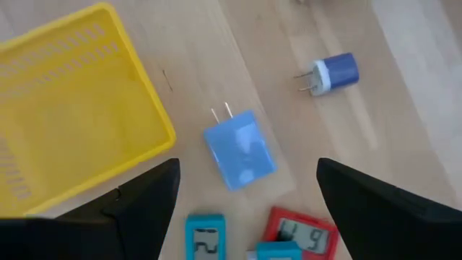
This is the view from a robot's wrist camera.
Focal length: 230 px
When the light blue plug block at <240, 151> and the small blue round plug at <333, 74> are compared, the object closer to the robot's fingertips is the light blue plug block.
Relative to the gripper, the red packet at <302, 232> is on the right.
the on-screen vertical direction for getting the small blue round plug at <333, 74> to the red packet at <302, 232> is down
